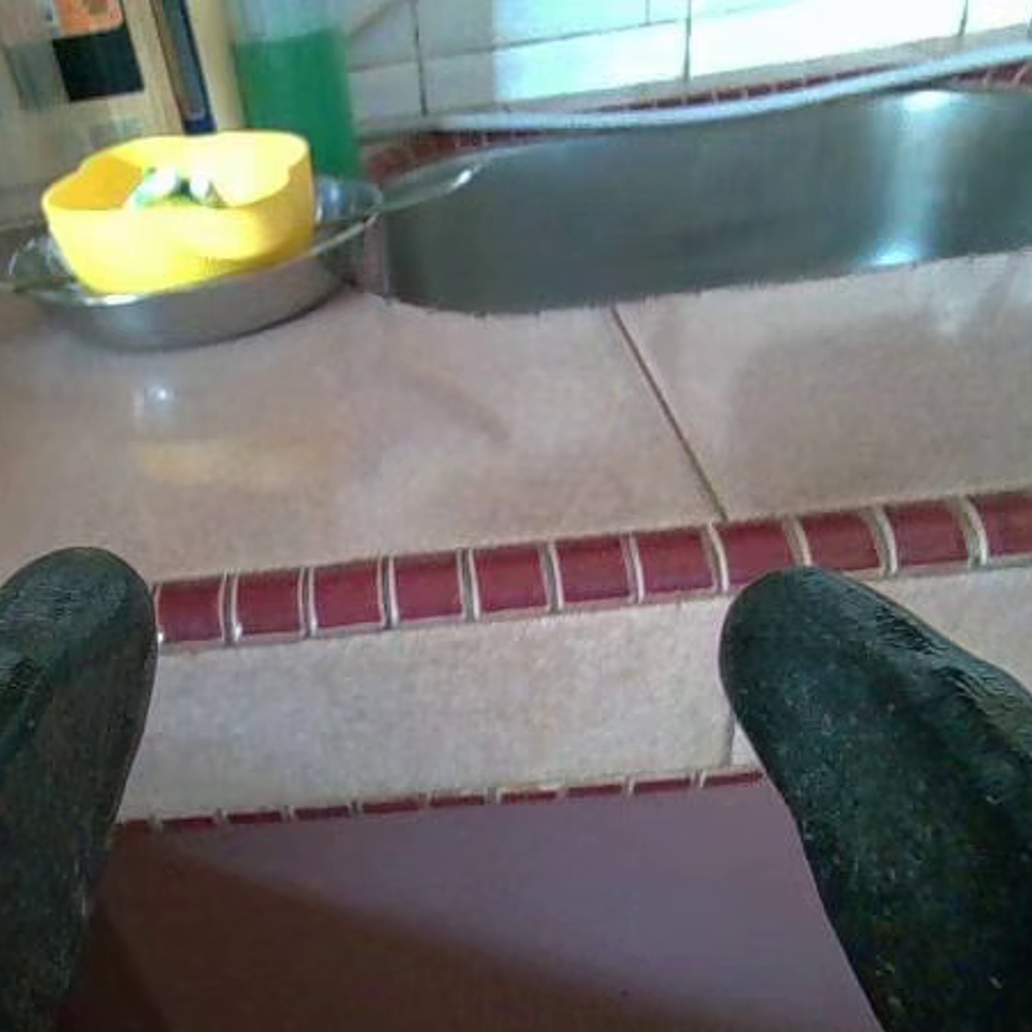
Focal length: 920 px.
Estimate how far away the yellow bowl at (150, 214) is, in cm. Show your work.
True size ≈ 10.0 cm
Edge pixels: (52, 234), (310, 182)
Size in pixels = sqrt((310 - 52)^2 + (234 - 182)^2) = 263 px
Depth = focal length * true size / size in pixels = 920 * 10.0 / 263 = 35.0 cm
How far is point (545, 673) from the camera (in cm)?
22.9
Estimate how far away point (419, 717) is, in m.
0.24
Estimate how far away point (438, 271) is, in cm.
61.7
